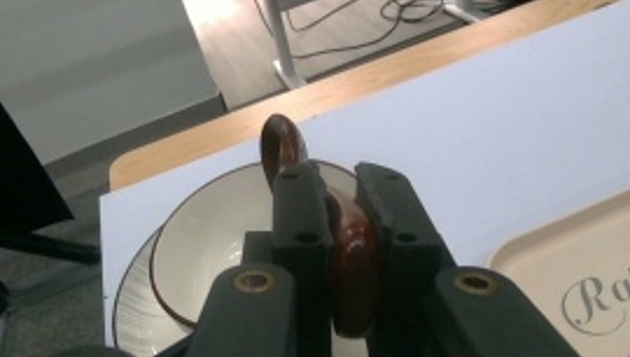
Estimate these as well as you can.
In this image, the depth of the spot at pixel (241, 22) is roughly 2.66 metres.
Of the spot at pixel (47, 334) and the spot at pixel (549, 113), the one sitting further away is the spot at pixel (47, 334).
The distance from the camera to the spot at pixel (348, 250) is 0.09 metres.
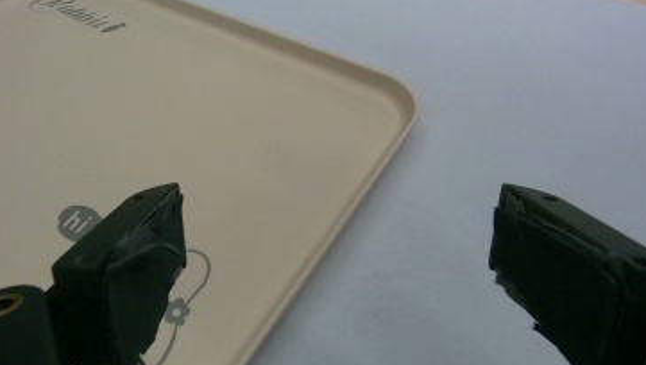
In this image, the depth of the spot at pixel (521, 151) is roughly 0.24 metres.
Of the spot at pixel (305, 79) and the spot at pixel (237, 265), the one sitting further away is the spot at pixel (305, 79).
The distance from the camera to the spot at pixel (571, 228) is 0.08 metres.
